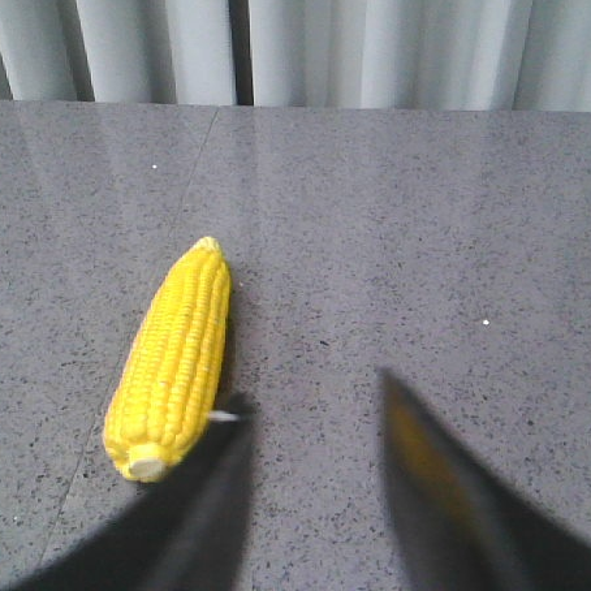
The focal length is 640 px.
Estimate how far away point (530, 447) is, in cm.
33.6
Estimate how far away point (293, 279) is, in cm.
44.8
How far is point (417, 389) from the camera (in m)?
0.367
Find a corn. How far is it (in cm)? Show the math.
Pixel: (164, 396)
Endpoints: (133, 344), (219, 376)
Apparent span = √((219 − 133)² + (376 − 344)²) = 92 px
Physical span ≈ 4.7 cm
Depth = focal length × physical span ÷ apparent span = 640 × 4.7 ÷ 92 = 32.7 cm
